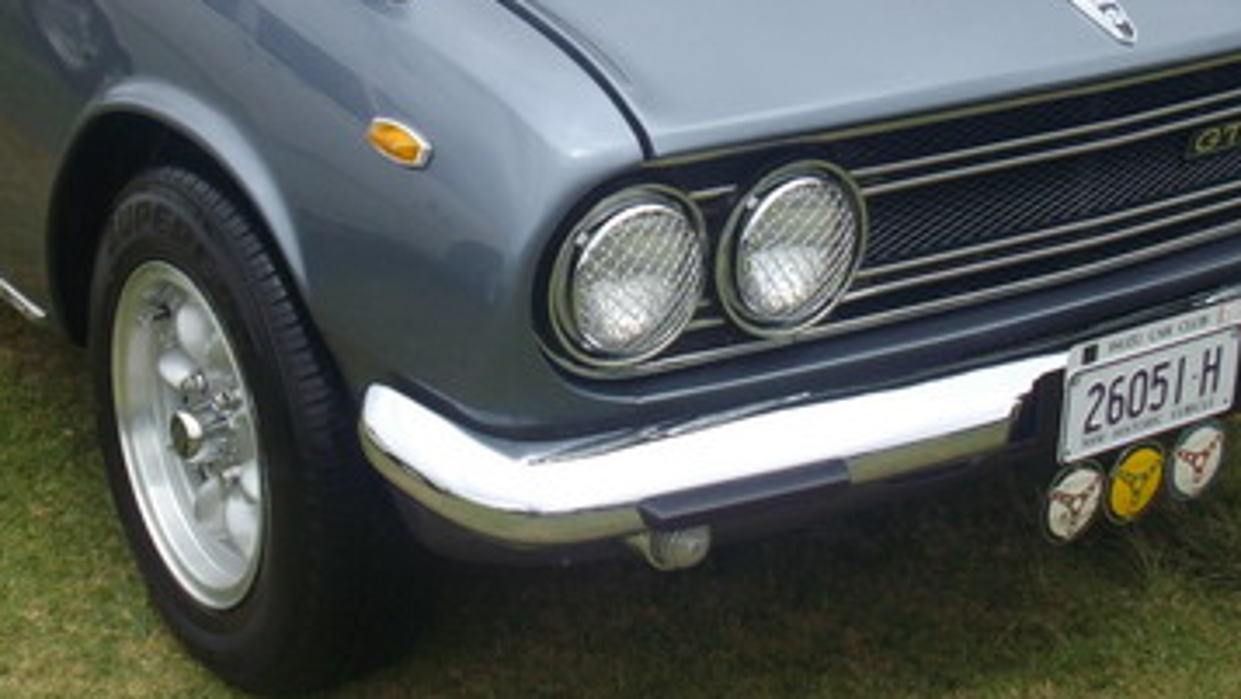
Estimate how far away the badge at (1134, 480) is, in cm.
239.5
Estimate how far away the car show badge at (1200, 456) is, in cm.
243.9
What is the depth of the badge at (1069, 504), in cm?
235.2
